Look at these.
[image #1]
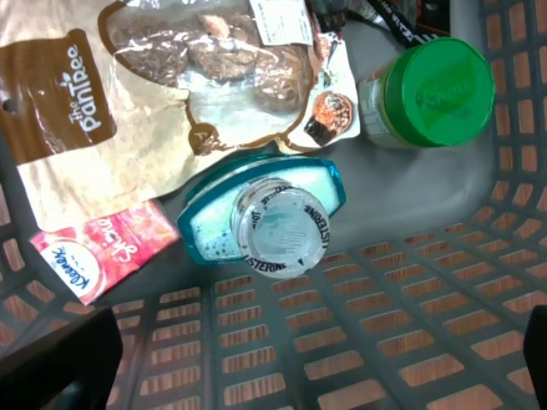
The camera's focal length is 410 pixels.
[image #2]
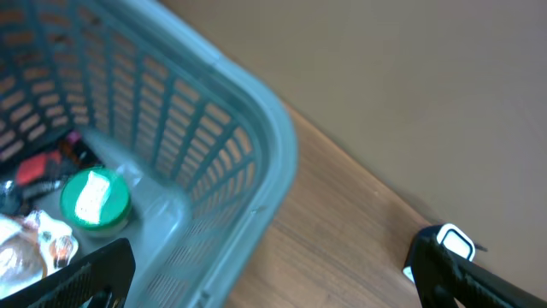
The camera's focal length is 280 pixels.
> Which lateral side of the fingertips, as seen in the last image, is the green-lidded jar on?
Left
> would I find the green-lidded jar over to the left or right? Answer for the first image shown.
Right
